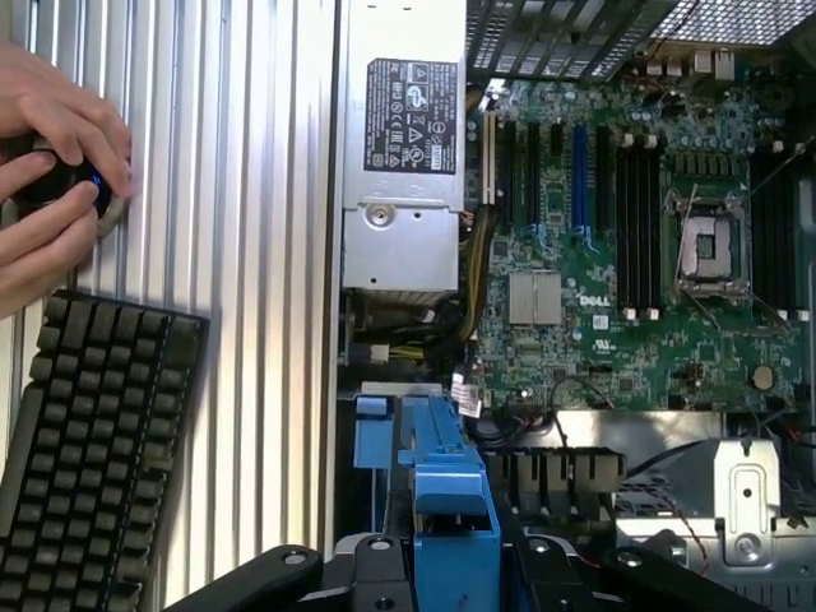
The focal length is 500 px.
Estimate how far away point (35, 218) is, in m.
0.35
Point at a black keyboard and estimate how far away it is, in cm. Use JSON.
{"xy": [115, 366], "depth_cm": 38.7}
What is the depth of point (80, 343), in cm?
38.3
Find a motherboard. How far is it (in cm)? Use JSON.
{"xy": [647, 267], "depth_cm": 42.5}
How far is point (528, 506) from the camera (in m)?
0.34
